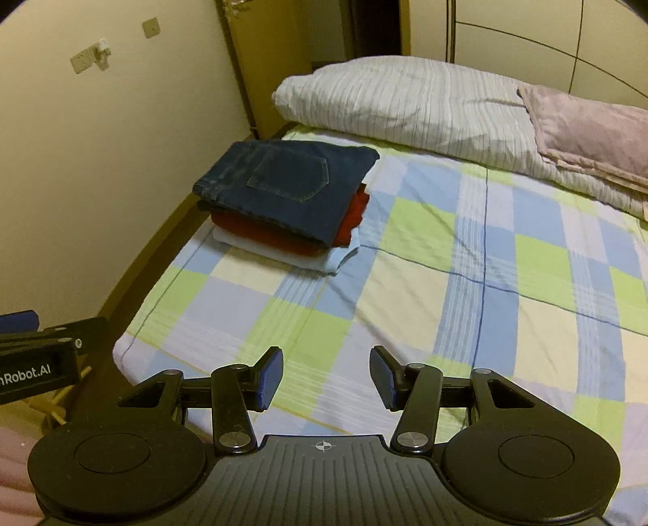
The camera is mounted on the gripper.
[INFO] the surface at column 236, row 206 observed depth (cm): 49.4
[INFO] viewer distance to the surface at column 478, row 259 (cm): 54.9
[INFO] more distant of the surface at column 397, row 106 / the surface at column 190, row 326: surface at column 397, row 106
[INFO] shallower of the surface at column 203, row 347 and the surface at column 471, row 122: surface at column 203, row 347
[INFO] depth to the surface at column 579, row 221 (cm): 58.6
